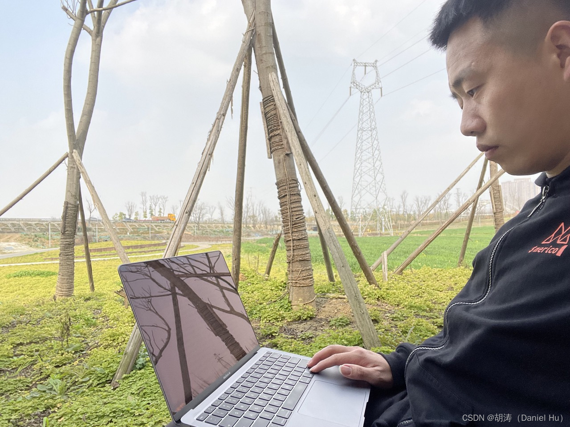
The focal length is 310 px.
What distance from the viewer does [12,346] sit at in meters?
2.25

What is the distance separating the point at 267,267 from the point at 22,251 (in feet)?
9.97

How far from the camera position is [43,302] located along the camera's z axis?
333 centimetres

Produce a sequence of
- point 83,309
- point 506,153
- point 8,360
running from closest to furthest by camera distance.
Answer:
point 506,153
point 8,360
point 83,309

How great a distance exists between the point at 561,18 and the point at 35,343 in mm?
3249

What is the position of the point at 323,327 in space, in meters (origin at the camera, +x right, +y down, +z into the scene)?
(0.29, 0.86, 2.31)

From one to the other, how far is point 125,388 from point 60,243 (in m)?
2.85

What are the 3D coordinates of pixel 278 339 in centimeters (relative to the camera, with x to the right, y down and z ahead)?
(-5, 83, 202)

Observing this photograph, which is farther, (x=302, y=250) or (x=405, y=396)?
(x=302, y=250)

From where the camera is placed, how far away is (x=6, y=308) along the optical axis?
298 centimetres

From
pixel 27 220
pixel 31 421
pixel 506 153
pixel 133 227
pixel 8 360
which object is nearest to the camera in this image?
pixel 506 153

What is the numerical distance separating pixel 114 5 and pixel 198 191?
310 centimetres

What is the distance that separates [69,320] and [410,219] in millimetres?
7810

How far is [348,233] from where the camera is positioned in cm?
294

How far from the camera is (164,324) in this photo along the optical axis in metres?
0.73

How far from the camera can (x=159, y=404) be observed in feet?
4.68

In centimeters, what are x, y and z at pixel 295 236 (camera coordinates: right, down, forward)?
(10, 21, 279)

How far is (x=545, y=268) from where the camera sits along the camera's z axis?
1.77ft

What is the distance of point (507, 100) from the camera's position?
58 centimetres

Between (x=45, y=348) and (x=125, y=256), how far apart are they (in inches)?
34.0

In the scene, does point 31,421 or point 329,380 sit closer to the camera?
point 329,380

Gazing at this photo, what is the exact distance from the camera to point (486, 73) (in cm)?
61
